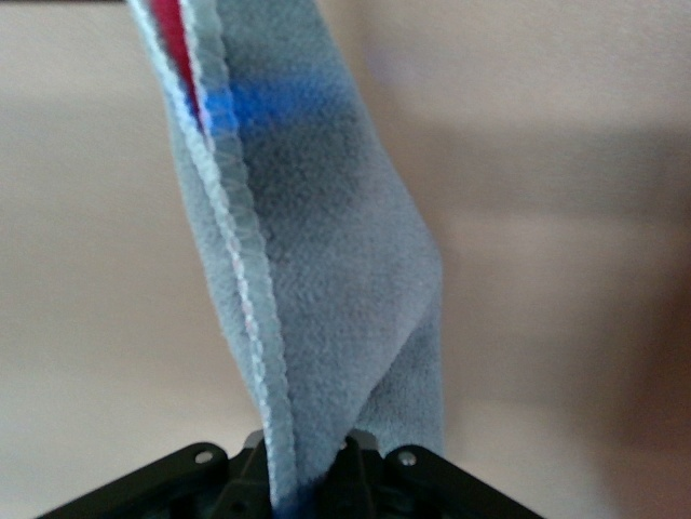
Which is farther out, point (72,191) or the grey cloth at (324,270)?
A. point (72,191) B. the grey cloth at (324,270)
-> A
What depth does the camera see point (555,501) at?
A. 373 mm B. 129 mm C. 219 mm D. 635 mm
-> C
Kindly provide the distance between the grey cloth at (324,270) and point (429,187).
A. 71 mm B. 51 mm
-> A
